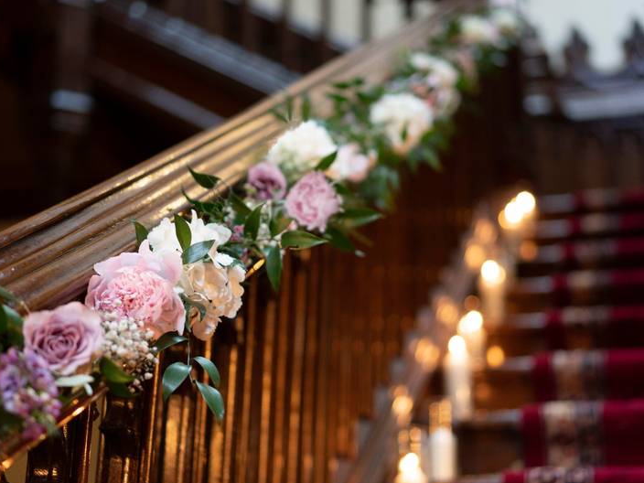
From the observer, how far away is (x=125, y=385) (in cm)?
111

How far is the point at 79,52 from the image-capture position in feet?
12.9

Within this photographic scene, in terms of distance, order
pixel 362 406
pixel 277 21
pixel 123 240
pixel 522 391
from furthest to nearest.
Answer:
pixel 277 21 > pixel 522 391 > pixel 362 406 > pixel 123 240

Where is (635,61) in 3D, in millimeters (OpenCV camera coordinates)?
(1331, -763, 4445)

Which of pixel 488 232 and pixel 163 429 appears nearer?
pixel 163 429

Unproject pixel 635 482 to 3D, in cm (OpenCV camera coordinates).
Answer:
(57, 44, 191)

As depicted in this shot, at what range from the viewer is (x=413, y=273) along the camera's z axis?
2675mm

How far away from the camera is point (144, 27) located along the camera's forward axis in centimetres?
395

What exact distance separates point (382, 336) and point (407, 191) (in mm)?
488

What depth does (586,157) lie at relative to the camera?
467cm

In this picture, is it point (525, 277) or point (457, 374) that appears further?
point (525, 277)

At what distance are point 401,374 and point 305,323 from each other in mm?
663

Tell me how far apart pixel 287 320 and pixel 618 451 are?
0.86m

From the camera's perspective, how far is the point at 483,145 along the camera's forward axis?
3.64 meters

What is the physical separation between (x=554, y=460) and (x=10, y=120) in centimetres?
344

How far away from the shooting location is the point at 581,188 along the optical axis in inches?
182

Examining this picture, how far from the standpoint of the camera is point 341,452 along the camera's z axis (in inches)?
80.3

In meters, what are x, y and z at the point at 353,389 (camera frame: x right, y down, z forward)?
(0.06, 0.30, 2.13)

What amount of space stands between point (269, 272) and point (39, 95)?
9.25ft

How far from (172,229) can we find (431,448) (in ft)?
3.68

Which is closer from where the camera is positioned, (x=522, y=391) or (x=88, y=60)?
(x=522, y=391)

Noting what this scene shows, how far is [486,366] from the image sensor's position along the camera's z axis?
2.61 metres

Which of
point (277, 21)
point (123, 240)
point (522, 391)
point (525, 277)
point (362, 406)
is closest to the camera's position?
point (123, 240)
